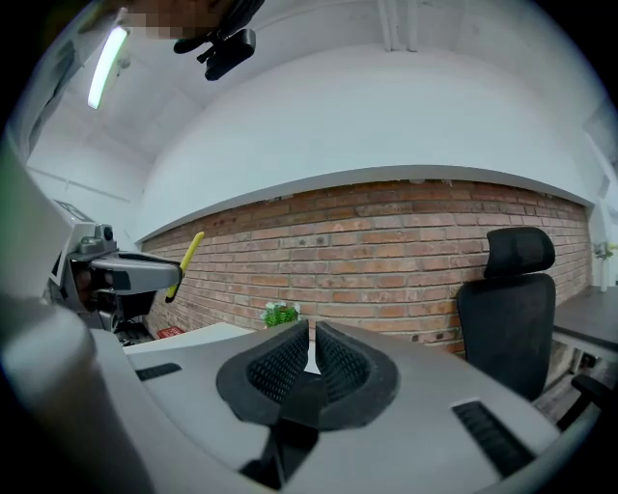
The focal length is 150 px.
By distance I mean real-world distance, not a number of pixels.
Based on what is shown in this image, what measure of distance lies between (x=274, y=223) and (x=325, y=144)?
0.458m

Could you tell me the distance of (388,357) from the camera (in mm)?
52

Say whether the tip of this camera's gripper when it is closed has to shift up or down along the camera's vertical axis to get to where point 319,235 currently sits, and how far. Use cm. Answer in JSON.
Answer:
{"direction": "up", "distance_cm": 9.8}

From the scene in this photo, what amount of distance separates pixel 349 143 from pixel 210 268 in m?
1.090

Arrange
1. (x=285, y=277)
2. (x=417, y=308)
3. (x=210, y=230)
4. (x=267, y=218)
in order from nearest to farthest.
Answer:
(x=417, y=308) → (x=285, y=277) → (x=267, y=218) → (x=210, y=230)

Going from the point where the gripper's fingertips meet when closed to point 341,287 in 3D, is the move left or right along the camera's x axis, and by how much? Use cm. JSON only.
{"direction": "right", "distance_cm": 12.8}

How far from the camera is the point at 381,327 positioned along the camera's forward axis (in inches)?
20.55

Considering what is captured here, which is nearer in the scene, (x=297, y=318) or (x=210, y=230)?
(x=297, y=318)

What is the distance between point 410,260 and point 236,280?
89.2 centimetres

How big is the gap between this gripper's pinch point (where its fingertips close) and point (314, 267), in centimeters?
54.5

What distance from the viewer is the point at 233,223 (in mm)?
857

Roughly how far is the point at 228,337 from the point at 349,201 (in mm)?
879

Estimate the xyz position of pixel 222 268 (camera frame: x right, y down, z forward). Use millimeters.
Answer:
(-567, 145, 829)

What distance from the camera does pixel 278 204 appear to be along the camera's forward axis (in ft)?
2.512

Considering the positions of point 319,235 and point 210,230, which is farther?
point 210,230

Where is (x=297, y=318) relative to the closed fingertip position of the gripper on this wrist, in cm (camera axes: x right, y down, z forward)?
(-5.9, 27.6, 50.7)

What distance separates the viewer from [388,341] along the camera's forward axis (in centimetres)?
6.6

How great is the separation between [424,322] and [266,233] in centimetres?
84.8

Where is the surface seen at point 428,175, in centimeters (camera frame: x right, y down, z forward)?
(48.9, -29.9, 48.7)

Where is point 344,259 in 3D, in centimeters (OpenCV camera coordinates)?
(13.5, 5.7, 61.6)

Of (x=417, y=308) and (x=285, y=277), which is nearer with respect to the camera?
(x=417, y=308)

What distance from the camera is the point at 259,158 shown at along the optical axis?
2.194 feet

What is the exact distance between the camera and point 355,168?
509mm

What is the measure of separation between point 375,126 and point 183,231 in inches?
62.68

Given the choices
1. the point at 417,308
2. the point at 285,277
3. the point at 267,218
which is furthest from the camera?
the point at 267,218

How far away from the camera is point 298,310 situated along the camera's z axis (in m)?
0.608

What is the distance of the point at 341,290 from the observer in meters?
0.597
